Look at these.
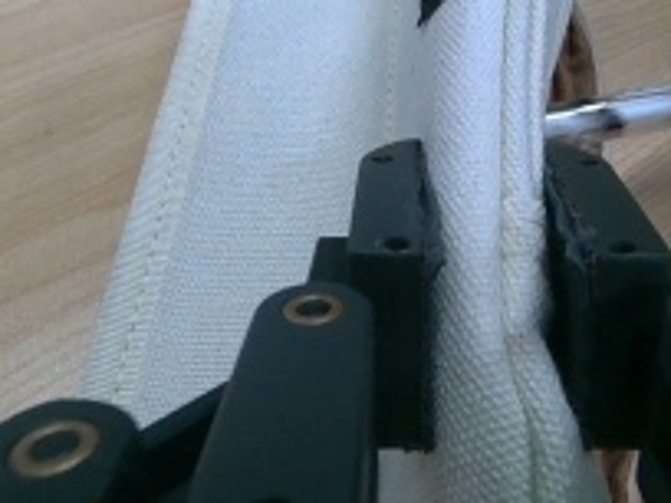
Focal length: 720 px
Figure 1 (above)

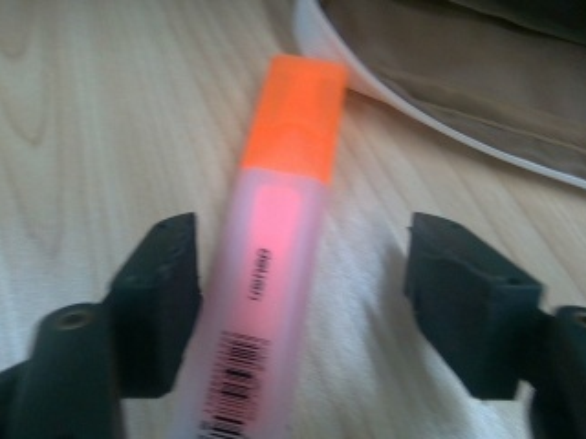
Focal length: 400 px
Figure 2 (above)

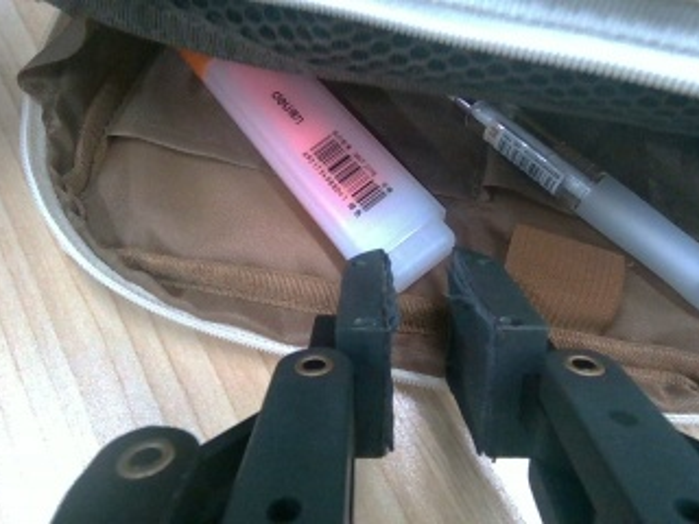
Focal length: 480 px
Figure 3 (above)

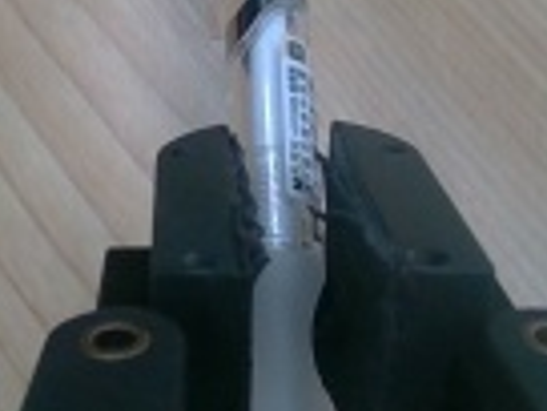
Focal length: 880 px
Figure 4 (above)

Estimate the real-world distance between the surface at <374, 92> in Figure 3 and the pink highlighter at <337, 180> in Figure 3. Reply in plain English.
Close to 5.1 cm.
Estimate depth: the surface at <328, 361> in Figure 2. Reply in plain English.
Maybe 10.2 cm.
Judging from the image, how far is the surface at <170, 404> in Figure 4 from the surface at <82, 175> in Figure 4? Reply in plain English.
Around 9.3 cm, point to point.
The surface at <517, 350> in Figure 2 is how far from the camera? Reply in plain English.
Its depth is about 6.9 cm.
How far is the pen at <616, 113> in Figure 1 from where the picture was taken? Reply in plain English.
Maybe 17.0 cm.
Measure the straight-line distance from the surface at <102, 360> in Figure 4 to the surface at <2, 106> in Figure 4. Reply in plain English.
~10.1 cm
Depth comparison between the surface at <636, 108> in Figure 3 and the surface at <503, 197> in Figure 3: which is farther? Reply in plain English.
The more distant is the surface at <503, 197> in Figure 3.
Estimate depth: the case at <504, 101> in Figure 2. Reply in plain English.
Approximately 12.6 cm.
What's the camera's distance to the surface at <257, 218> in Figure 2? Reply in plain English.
I'd say 10.3 cm.
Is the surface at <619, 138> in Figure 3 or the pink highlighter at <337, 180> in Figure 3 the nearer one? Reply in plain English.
The pink highlighter at <337, 180> in Figure 3 is closer to the camera.
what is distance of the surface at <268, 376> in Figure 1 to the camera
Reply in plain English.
I'd say 6.9 cm.
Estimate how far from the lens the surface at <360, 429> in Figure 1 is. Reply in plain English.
Around 6.2 cm.
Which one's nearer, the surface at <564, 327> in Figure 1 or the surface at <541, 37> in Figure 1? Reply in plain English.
That would be the surface at <564, 327> in Figure 1.
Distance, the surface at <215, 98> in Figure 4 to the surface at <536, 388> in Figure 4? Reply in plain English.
Around 10.0 cm, point to point.
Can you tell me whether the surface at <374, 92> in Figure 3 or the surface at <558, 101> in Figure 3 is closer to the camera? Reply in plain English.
The surface at <558, 101> in Figure 3 is nearer the lens.
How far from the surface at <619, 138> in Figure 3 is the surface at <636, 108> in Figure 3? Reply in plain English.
Just about 5.1 cm.
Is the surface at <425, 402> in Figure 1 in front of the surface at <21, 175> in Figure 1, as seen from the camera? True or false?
True.
